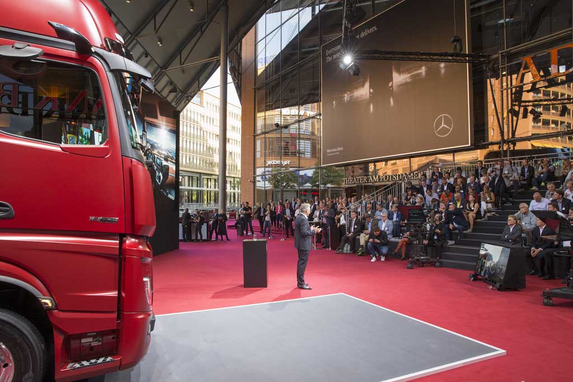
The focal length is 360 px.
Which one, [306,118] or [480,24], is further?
[306,118]

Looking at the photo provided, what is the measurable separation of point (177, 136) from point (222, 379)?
1144 centimetres

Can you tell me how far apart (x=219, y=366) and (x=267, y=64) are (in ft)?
85.9

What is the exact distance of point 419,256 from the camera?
9.82 m

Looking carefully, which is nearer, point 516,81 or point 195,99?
point 516,81

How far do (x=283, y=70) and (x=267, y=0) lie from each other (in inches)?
185

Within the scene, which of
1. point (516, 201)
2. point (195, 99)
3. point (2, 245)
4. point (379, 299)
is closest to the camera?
point (2, 245)

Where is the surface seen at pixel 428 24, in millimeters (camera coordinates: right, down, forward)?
(5689, -6665, 14633)

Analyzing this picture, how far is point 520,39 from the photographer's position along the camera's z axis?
1330 cm

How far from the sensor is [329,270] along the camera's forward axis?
31.0ft

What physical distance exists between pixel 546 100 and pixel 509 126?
139 cm

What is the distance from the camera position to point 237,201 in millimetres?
61750

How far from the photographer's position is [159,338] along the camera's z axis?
4367mm

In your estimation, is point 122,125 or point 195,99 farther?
point 195,99

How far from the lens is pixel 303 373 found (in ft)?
11.3

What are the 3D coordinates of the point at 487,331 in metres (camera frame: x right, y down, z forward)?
(2.61, 1.83, 4.74)

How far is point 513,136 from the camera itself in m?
13.4

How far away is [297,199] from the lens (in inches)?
870

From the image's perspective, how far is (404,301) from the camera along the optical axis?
627 centimetres

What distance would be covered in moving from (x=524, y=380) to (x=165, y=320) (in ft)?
13.9

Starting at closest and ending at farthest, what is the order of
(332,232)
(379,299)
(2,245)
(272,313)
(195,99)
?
(2,245) < (272,313) < (379,299) < (332,232) < (195,99)

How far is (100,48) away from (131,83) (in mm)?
362

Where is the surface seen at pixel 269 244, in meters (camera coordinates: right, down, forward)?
(-0.73, 2.35, 16.11)
